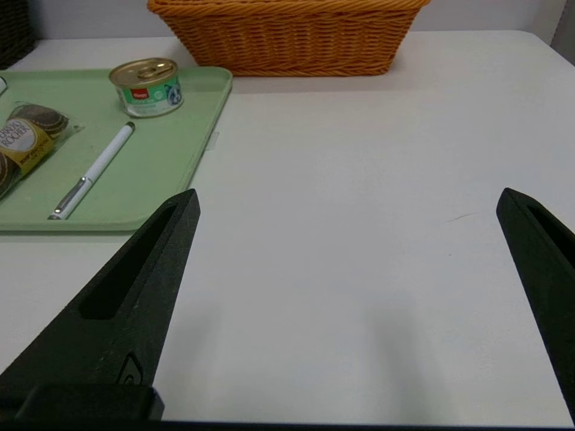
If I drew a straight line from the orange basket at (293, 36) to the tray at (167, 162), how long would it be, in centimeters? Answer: 19.4 centimeters
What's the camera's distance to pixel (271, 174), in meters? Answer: 0.308 meters
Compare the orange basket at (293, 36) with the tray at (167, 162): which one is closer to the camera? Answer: The tray
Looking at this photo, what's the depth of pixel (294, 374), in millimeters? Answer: 189 millimeters
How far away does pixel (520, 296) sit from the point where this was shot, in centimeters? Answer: 21.0 centimeters
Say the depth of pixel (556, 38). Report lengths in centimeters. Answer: 61.7 centimeters
